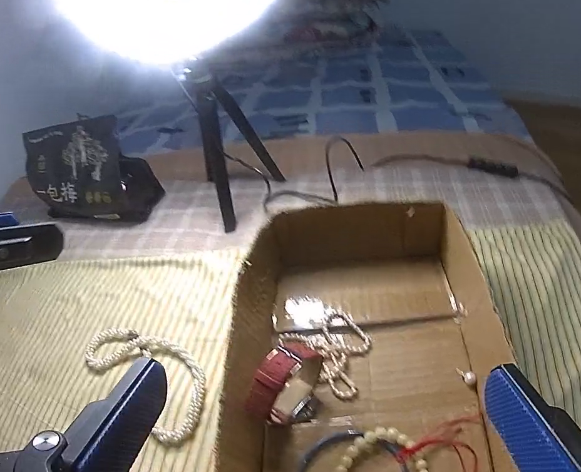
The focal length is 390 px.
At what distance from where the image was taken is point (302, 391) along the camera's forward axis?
26.2 cm

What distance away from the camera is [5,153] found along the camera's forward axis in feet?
2.097

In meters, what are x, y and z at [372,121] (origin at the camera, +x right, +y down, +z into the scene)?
(0.145, -0.207, 0.660)

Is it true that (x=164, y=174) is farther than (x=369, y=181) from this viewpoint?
Yes

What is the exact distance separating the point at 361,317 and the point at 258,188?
26.0 centimetres

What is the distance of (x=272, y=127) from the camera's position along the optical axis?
702 millimetres

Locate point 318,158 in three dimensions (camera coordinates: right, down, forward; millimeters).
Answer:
(40, -110, 542)

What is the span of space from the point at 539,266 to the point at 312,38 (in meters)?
0.972

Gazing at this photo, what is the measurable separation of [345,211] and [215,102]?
0.673ft

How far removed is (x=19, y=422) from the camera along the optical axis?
10.78 inches

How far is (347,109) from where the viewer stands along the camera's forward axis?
2.381 ft

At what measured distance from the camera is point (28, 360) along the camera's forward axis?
33.3 cm

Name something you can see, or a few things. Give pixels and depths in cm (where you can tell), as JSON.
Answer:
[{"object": "cream bead bracelet", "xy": [385, 471]}, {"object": "shallow cardboard box", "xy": [251, 265], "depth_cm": 30.9}, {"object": "cream pearl necklace", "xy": [188, 377]}, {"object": "red-strap watch", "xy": [279, 380], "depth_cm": 22.3}, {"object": "black tripod", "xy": [220, 164], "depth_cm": 43.9}, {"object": "black printed bag", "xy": [88, 171], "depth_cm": 47.1}]

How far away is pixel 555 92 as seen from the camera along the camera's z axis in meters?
1.420

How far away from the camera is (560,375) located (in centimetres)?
23.1

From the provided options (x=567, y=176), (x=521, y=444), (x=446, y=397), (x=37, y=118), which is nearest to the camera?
(x=521, y=444)

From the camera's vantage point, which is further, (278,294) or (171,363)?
(278,294)

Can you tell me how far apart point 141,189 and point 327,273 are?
0.288 m
